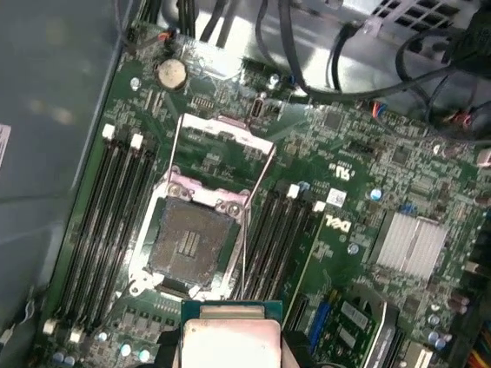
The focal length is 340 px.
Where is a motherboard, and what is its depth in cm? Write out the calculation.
Position in the image: (225, 190)
Edge pixels: (74, 207), (452, 320)
Apparent span = √((452 - 74)² + (320 - 207)²) = 395 px
Actual span ≈ 31.1 cm
Depth = focal length × actual span / apparent span = 340 × 31.1 / 395 = 26.8 cm
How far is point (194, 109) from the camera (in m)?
0.254
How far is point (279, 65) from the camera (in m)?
0.264
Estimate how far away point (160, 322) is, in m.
0.264
